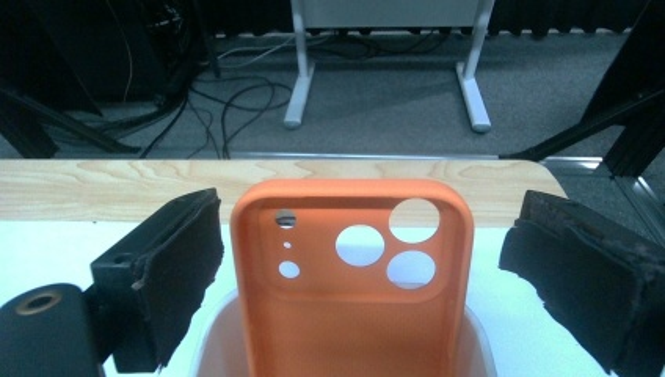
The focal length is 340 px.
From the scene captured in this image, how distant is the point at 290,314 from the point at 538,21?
228.2cm

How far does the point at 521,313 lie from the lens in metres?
0.22

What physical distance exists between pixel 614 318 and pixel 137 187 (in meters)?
0.36

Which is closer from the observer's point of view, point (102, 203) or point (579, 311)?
point (579, 311)

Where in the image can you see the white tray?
(215,330)

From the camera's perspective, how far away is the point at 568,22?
185.9cm

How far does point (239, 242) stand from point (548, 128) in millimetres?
1592

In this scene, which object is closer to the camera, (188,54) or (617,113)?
(617,113)

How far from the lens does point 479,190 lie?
0.31 m

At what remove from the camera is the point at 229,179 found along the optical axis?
0.34 meters

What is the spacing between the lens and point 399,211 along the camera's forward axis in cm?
28.8

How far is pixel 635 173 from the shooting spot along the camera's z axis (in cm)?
115.8

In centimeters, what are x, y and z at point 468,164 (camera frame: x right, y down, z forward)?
(13.6, -2.3, 33.8)

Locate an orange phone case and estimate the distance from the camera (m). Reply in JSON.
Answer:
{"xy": [353, 275], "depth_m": 0.121}

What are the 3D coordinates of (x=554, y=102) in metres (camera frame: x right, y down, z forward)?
(0.978, -0.371, 1.486)

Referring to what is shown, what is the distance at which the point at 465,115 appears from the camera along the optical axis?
1.45m

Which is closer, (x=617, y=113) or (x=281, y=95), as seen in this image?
(x=617, y=113)

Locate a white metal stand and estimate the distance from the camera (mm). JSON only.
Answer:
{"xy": [472, 95], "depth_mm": 1466}

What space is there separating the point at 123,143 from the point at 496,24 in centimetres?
198.1

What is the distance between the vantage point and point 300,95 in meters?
1.51
